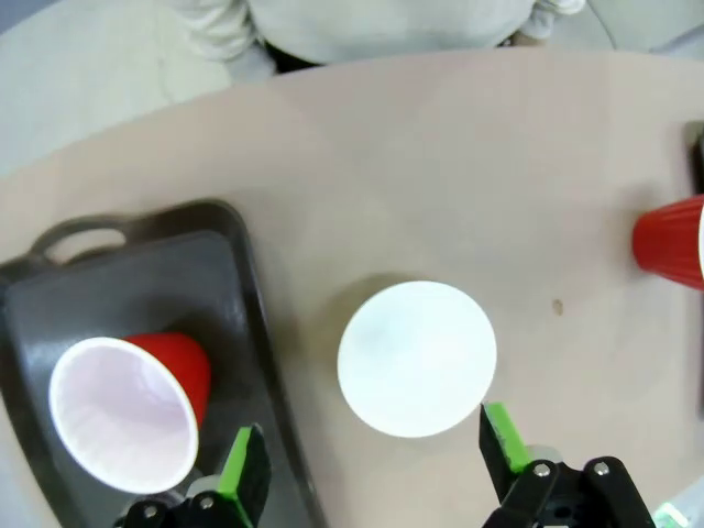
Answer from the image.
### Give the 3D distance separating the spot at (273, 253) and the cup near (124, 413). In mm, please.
162 millimetres.

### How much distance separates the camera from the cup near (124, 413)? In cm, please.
24.2 centimetres.

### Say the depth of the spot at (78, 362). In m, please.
0.192 metres.

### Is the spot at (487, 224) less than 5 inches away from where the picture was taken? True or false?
False.

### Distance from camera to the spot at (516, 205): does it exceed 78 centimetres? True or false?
False.

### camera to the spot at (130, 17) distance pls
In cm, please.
99.5 centimetres.

